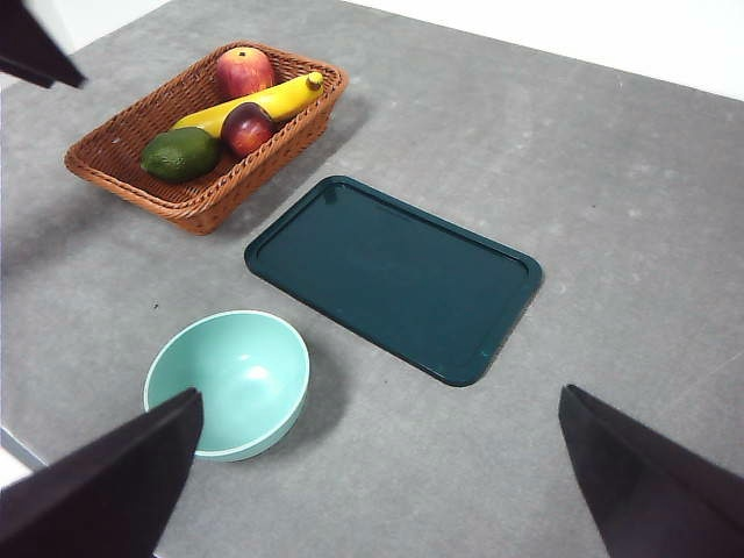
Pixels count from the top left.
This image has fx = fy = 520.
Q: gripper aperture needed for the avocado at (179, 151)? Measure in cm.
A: around 5.9cm
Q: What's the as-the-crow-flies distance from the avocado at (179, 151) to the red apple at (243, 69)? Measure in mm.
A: around 153mm
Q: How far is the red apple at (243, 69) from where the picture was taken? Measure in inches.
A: around 25.8in
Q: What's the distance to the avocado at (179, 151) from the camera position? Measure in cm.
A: around 57.8cm
